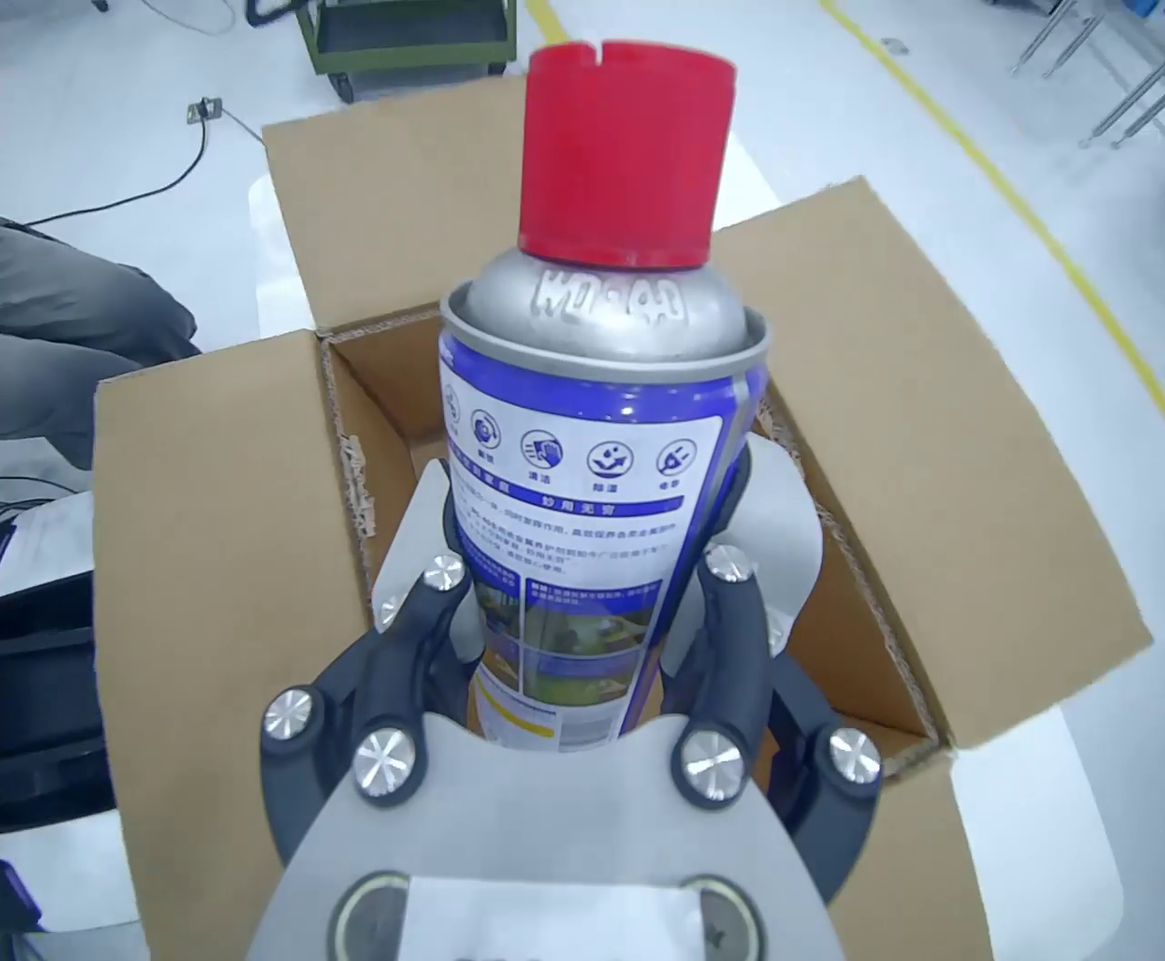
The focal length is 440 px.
Checking: how far is the red cap at (629, 128) from my camera right now in centimeters? Return JSON.
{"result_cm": 6.0}
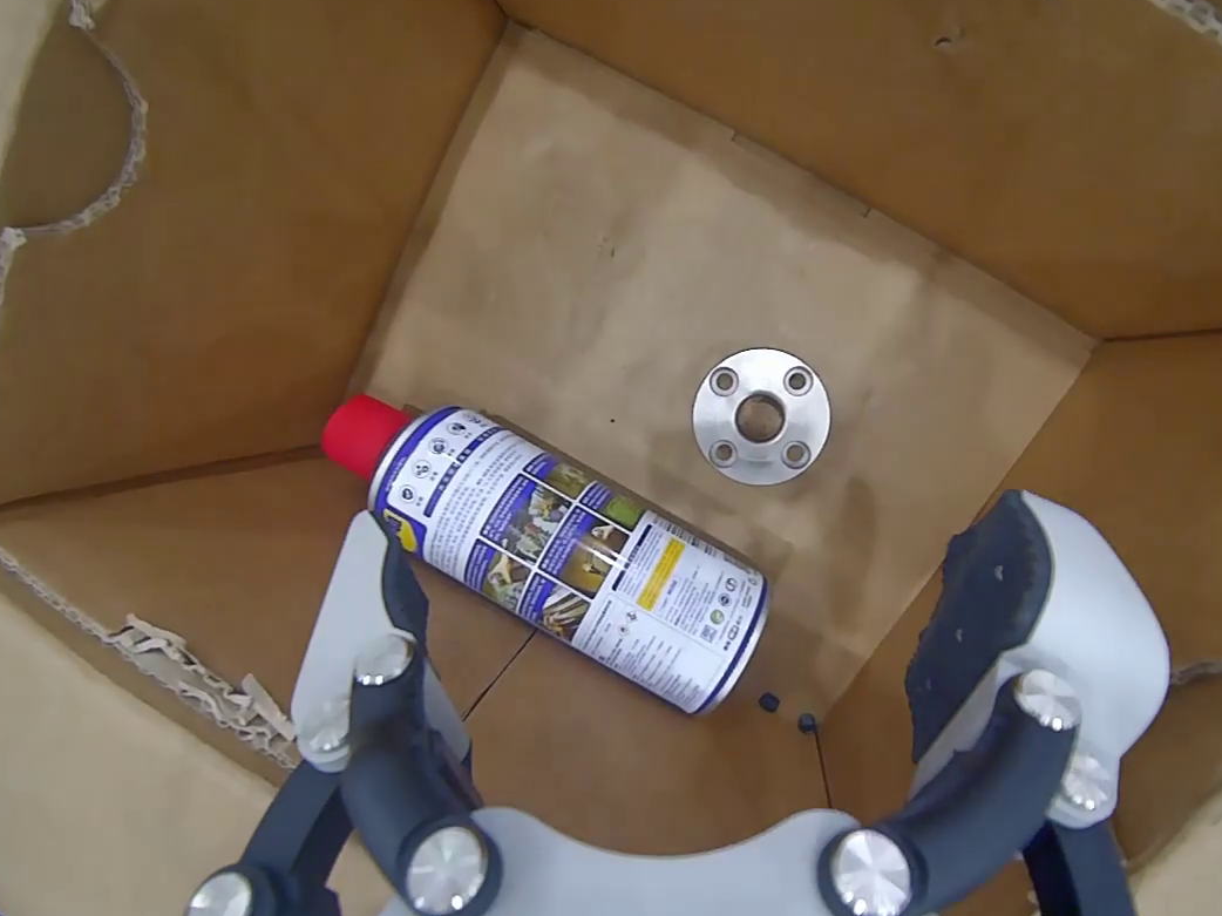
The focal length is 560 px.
Checking: how far is the spray can at (518, 522) from my camera right now in centimeters? Return JSON.
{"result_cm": 21.0}
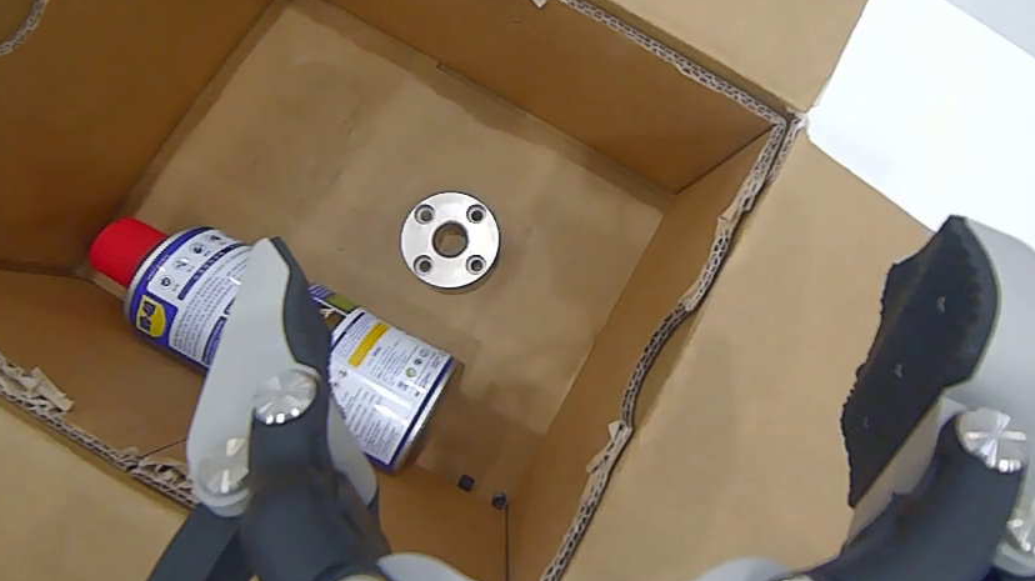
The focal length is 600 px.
Checking: how far is the red cap at (123, 241) from my camera right now in centimeters? Return JSON.
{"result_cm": 30.2}
